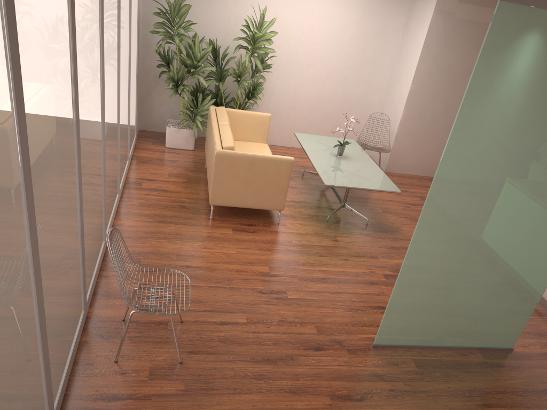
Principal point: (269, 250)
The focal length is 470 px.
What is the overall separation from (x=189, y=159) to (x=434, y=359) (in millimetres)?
4432

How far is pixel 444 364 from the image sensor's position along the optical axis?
383 cm

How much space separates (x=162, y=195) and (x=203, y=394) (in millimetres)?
3086

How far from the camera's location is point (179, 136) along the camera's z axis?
274 inches

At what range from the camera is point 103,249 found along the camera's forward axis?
427cm

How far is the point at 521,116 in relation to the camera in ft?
9.76

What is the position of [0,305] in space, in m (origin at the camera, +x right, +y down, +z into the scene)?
(-0.99, 0.20, 1.73)

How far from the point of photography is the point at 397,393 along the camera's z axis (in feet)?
11.4

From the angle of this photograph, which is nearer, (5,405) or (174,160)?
(5,405)

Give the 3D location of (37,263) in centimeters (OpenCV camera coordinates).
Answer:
(-106, 6, 216)

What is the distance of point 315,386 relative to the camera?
339 centimetres

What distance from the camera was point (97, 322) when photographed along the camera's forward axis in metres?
3.58

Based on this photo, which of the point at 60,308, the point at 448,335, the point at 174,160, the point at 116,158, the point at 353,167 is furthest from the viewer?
the point at 174,160

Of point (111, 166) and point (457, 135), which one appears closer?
point (457, 135)

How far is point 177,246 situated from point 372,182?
2.44 metres

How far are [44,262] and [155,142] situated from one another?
515cm

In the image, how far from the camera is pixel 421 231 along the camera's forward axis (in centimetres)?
333

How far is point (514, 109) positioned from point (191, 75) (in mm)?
5139

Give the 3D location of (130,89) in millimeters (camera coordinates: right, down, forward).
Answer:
(-1708, -1972, 5778)

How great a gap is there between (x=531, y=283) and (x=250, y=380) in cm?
236

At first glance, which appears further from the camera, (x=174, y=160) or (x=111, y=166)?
(x=174, y=160)

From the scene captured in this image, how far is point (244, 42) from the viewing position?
23.2ft

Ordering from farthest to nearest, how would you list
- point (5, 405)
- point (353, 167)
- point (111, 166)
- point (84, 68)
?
point (353, 167), point (111, 166), point (84, 68), point (5, 405)
